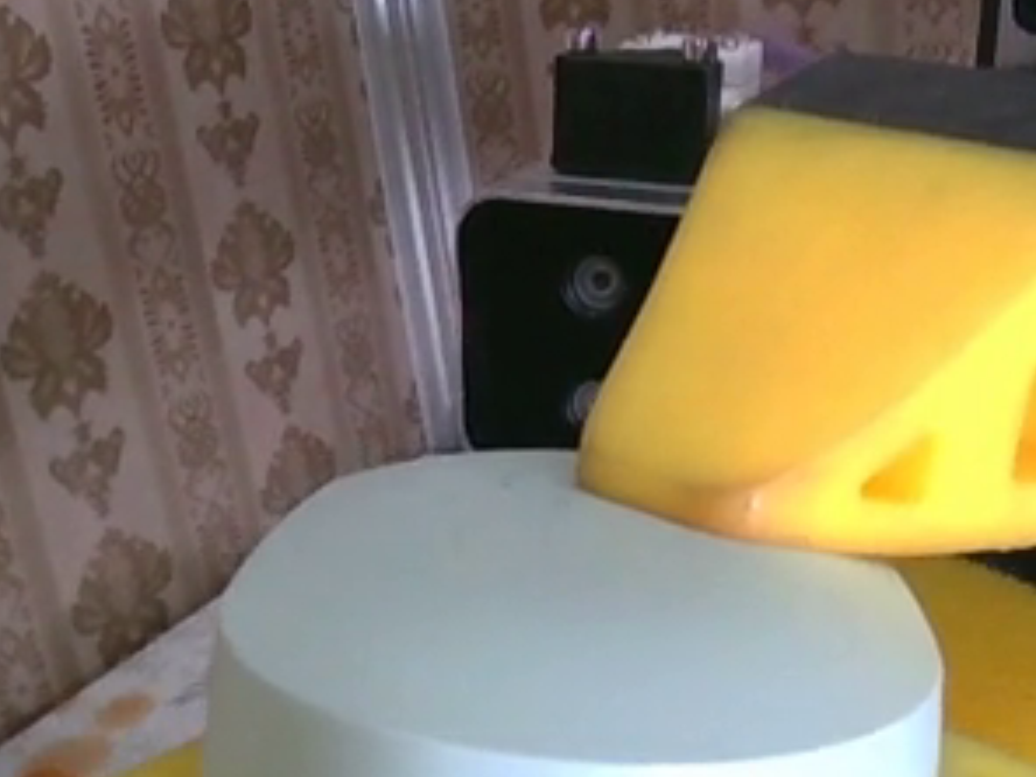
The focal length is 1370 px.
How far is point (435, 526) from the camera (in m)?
0.085
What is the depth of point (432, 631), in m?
0.071
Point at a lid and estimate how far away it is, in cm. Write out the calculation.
Position in the image: (519, 701)
Endpoints: (219, 653), (934, 742)
Apparent span = √((934 - 219)² + (742 - 653)²) = 721 px
Real span ≈ 3.6 cm
Distance from the camera = focal length × real span / apparent span = 1370 × 3.6 / 721 = 6.8 cm
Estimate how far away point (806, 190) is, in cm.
9.5
